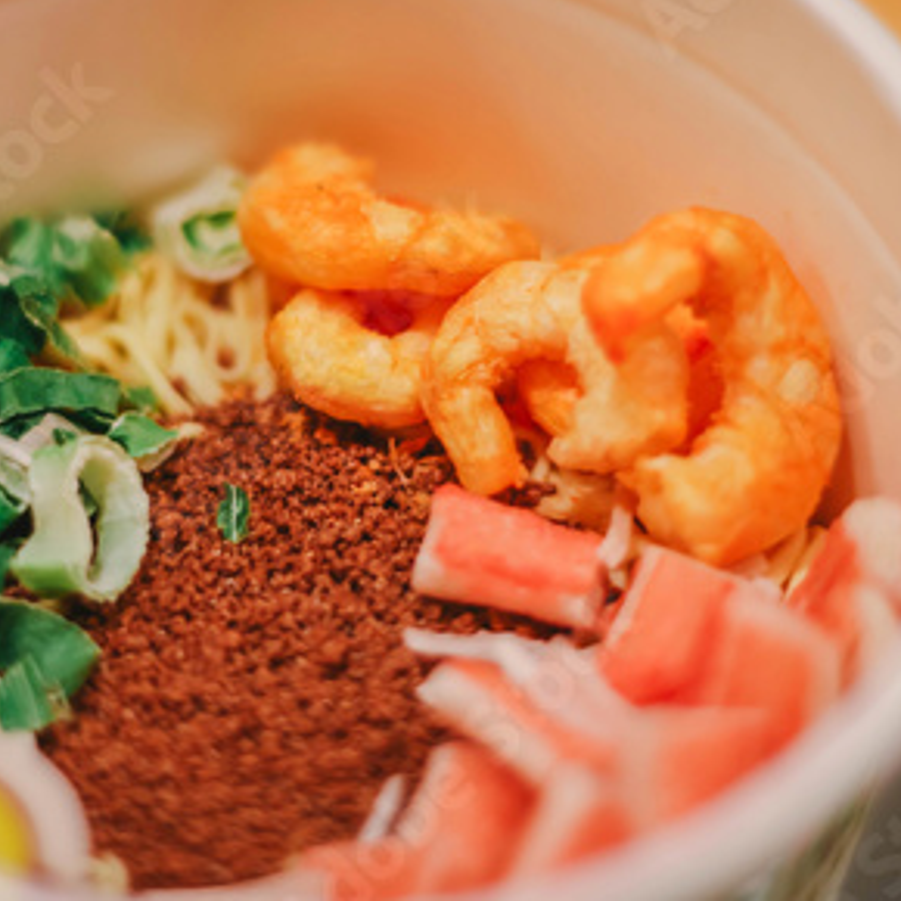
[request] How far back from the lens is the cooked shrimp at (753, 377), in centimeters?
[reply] 15.5 cm
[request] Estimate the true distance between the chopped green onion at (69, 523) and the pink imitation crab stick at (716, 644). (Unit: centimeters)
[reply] 4.6 cm
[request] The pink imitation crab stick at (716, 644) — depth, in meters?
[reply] 0.148 m
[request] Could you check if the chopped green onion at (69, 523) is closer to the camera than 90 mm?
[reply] No
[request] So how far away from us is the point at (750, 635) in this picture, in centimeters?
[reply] 14.5 cm
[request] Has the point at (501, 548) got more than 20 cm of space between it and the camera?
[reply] No
